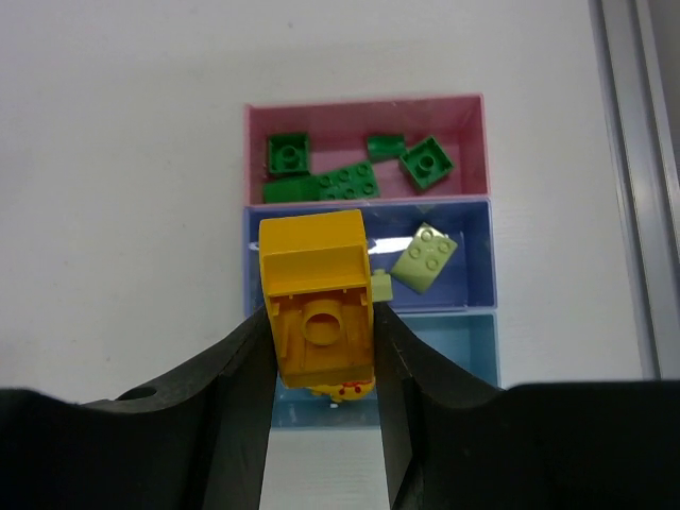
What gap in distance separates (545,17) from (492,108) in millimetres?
97

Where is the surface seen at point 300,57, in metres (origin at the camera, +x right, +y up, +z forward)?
(-0.038, 0.179, 0.374)

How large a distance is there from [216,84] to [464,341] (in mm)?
310

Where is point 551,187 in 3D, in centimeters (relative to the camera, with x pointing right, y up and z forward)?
(17.6, 5.9, 35.0)

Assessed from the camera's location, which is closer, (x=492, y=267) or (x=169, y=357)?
(x=492, y=267)

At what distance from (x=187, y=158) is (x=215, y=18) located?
135 mm

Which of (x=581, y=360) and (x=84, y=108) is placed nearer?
(x=581, y=360)

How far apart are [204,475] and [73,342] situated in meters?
0.363

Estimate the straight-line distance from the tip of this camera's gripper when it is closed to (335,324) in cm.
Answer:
1.7

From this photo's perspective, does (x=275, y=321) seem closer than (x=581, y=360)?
Yes

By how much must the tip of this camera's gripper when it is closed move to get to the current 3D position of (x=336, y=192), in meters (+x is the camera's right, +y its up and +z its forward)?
(0.000, 0.072, 0.195)

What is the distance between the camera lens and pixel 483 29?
367mm

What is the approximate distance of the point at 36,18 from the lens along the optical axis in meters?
0.393

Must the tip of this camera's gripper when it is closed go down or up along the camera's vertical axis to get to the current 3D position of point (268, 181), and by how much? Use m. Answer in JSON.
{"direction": "up", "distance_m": 0.082}

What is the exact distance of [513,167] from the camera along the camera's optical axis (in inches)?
13.92

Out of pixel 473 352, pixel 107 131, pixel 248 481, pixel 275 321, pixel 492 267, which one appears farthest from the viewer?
pixel 107 131

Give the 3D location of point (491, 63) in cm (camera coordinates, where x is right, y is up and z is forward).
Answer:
(13.0, 17.0, 36.4)

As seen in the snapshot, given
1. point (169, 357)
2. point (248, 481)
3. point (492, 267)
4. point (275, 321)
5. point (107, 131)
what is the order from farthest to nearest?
point (107, 131) > point (169, 357) > point (492, 267) > point (275, 321) > point (248, 481)

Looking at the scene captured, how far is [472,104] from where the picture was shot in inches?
11.68

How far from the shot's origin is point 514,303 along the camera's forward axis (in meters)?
0.342

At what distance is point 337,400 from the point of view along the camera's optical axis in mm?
316

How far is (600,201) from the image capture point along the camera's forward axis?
0.347 meters

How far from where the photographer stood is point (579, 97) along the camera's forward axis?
0.357m

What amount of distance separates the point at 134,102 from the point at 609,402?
17.03 inches

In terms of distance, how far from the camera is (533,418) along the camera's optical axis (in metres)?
0.033

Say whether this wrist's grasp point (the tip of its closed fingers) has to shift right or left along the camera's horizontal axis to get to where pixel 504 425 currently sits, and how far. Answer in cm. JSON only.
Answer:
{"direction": "right", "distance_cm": 1.9}

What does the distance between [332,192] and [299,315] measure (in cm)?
22.2
